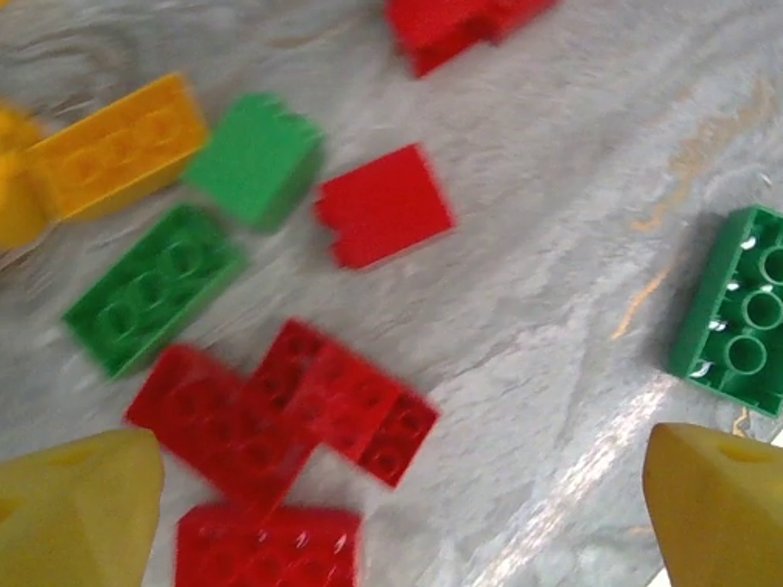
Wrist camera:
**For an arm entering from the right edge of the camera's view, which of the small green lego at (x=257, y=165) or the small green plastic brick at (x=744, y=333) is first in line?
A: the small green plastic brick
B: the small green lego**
A

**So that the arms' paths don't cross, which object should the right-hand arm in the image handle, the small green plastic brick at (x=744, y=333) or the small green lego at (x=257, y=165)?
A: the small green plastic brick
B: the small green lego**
A

